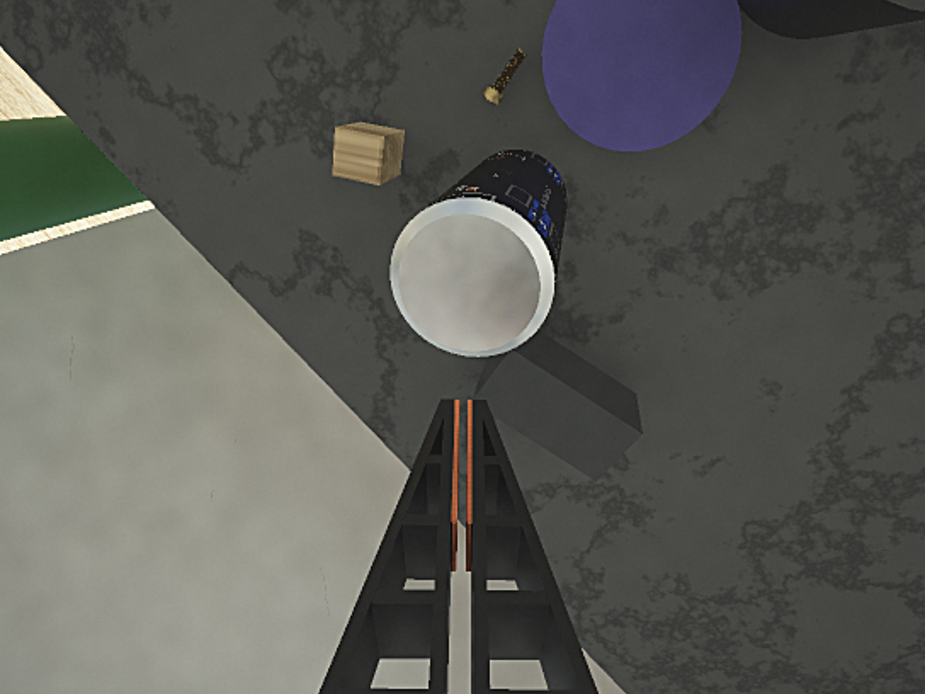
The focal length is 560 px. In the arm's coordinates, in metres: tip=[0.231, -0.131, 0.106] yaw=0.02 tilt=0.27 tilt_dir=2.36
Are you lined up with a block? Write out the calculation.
Block: pixel (561, 403)
Where the gripper would land: (488, 353)
Error right in the image ≈ 0.027 m
Error up in the image ≈ -0.072 m
Image right, in the arm's axes = (cos(yaw), sin(yaw)) = (cos(0.02), sin(0.02)) = (1.000, 0.020)
Image up, in the arm's axes = (-sin(yaw), cos(yaw)) = (-0.020, 1.000)
Move = error right × image right + error up × image up = 0.027 × (1.000, 0.020) + (-0.072) × (-0.020, 1.000) = (0.028, -0.071) m
Target = tip + move = (0.231, -0.131) + (0.028, -0.071) = (0.259, -0.202) m
Length of the move = √(0.028² + (-0.071)²) = 0.076 m
Lined up (within 0.02 m)? 0.076 ≥ 0.02, so no
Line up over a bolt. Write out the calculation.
Bolt: pixel (504, 79)
Where the gripper would land: (488, 353)
Error right in the image ≈ -0.014 m (measured parallel to the ground, though from here the point appears right of the landing spot)
Error up in the image ≈ 0.081 m
Image right, in the arm's axes = (cos(yaw), sin(yaw)) = (cos(0.02), sin(0.02)) = (1.000, 0.020)
Image up, in the arm's axes = (-sin(yaw), cos(yaw)) = (-0.020, 1.000)
Move = error right × image right + error up × image up = -0.014 × (1.000, 0.020) + 0.081 × (-0.020, 1.000) = (-0.016, 0.081) m
Target = tip + move = (0.231, -0.131) + (-0.016, 0.081) = (0.215, -0.050) m
Length of the move = √((-0.016)² + 0.081²) = 0.083 m
Lined up before moving (within 0.02 m)? 0.083 ≥ 0.02, so no
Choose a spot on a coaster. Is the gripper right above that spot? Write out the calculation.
Coaster: pixel (641, 45)
Where the gripper would land: (488, 353)
Error right in the image ≈ 0.047 m
Error up in the image ≈ 0.097 m
Image right, in the arm's axes = (cos(yaw), sin(yaw)) = (cos(0.02), sin(0.02)) = (1.000, 0.020)
Image up, in the arm's axes = (-sin(yaw), cos(yaw)) = (-0.020, 1.000)
Move = error right × image right + error up × image up = 0.047 × (1.000, 0.020) + 0.097 × (-0.020, 1.000) = (0.045, 0.098) m
Target = tip + move = (0.231, -0.131) + (0.045, 0.098) = (0.276, -0.033) m
Length of the move = √(0.045² + 0.098²) = 0.108 m
Lined up (within 0.02 m)? 0.108 ≥ 0.02, so no
